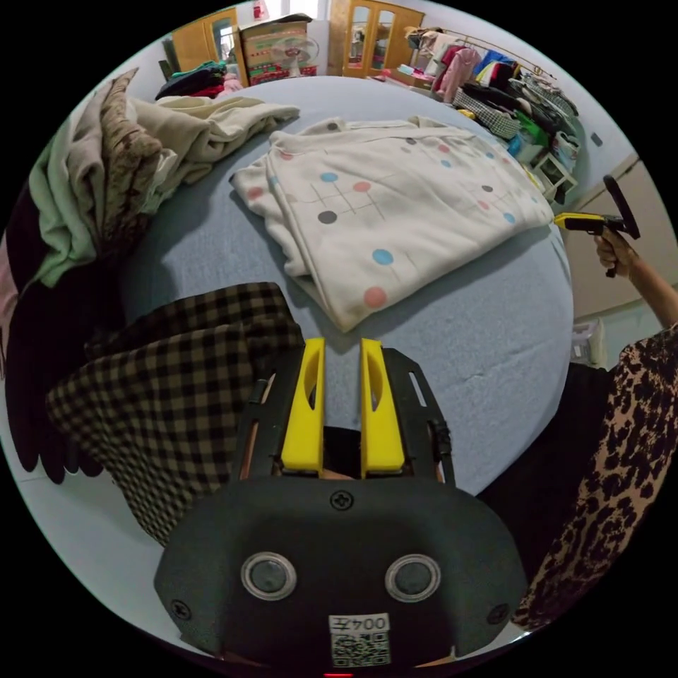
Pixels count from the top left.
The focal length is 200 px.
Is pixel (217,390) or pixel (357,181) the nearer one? pixel (217,390)
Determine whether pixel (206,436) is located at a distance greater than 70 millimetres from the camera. yes
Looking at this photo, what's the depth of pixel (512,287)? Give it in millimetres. about 222 millimetres
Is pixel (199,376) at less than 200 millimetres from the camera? yes
